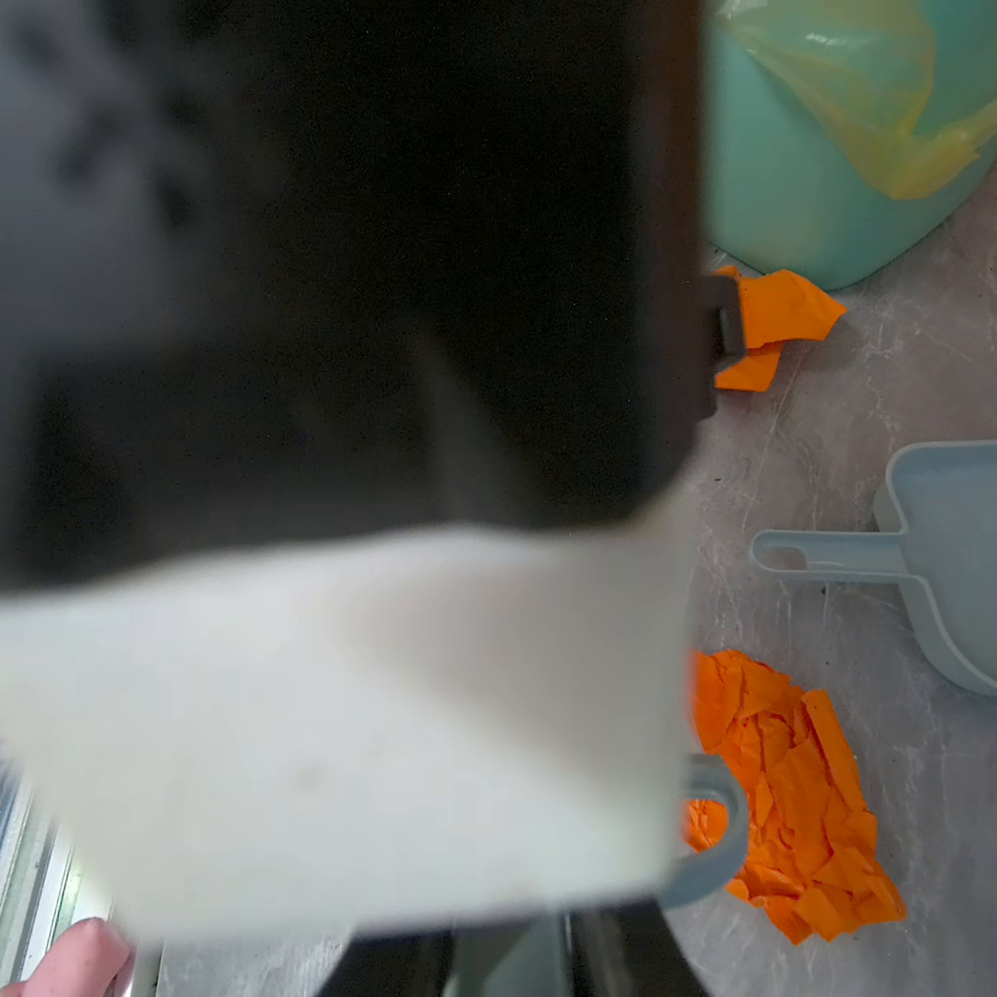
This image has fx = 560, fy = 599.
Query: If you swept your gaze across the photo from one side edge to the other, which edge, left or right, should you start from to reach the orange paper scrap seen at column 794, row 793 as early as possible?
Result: right
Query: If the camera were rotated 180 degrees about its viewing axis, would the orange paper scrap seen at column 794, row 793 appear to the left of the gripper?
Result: yes
